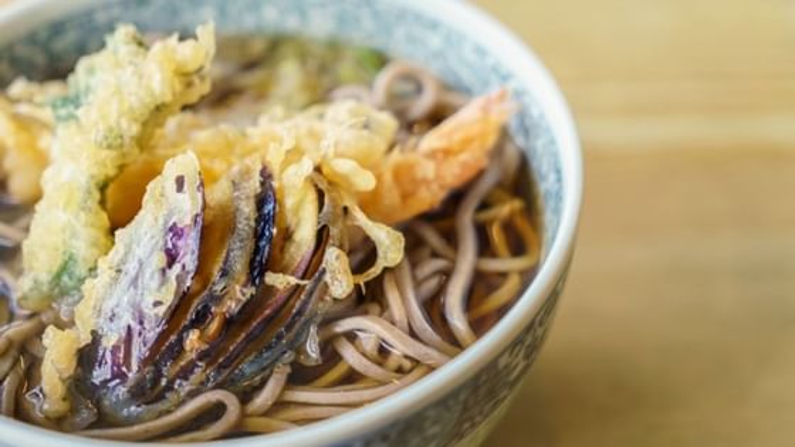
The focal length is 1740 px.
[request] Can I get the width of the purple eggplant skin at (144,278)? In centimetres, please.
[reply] 2.3 centimetres
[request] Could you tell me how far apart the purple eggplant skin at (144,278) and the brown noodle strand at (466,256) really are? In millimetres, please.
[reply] 108 millimetres
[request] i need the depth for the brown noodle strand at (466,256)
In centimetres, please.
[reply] 50.9 centimetres
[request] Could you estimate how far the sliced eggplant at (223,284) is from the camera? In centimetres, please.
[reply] 44.6 centimetres
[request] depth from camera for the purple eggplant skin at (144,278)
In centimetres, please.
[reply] 44.2 centimetres
